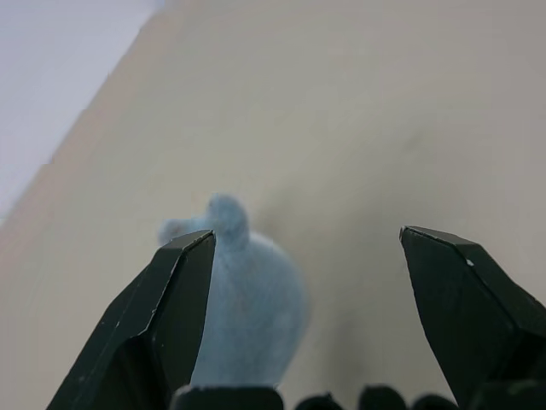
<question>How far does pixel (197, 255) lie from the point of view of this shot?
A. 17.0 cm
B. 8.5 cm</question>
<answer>B</answer>
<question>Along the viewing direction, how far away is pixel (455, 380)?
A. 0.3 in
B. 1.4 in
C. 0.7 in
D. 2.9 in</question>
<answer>D</answer>
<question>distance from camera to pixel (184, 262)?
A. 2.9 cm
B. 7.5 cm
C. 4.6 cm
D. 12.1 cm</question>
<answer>B</answer>
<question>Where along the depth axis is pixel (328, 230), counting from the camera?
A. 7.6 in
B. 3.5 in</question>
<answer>A</answer>
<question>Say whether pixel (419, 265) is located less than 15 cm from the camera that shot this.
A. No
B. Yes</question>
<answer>B</answer>
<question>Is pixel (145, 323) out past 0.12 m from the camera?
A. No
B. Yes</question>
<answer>A</answer>
